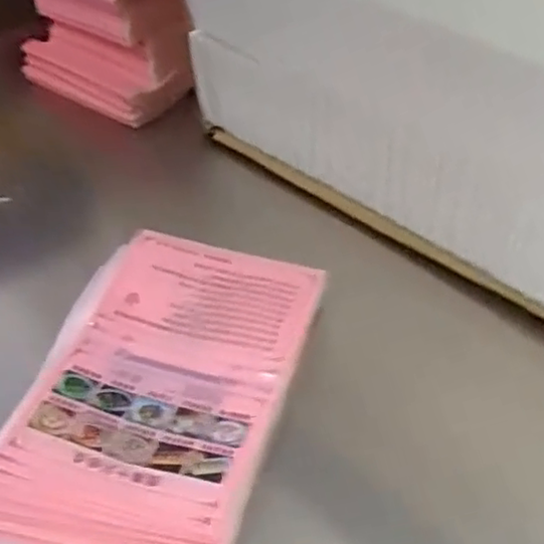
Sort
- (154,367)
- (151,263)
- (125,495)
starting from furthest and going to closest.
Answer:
(151,263) > (154,367) > (125,495)

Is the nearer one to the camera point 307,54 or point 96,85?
point 307,54

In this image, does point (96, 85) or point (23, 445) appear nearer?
point (23, 445)

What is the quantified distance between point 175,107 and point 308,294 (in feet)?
0.674

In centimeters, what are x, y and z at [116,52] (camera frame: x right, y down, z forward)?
(-11.8, -16.6, 54.5)

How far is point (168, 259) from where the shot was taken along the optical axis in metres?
0.425

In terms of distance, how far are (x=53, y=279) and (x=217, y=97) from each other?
43.5 cm

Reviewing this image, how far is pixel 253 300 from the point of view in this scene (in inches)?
15.98

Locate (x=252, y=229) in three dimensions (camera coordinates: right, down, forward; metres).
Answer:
(-0.015, -0.034, 0.568)

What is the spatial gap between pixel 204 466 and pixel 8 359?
1.953 ft

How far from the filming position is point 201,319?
402 mm

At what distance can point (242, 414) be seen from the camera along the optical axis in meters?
0.354

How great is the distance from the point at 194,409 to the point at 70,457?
6.4cm

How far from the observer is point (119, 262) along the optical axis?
1.380 feet

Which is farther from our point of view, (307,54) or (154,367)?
(307,54)

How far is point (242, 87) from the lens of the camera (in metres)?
0.468

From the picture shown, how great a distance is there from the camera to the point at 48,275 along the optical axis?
32.83 inches

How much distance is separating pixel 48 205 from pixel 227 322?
17.26 inches

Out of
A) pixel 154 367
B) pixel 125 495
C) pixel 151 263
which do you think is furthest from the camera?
pixel 151 263

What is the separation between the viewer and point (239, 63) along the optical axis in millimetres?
454

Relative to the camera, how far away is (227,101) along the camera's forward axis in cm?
48.2

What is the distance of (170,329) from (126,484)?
9.8 cm

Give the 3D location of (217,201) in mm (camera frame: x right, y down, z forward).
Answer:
(-46, -59, 597)
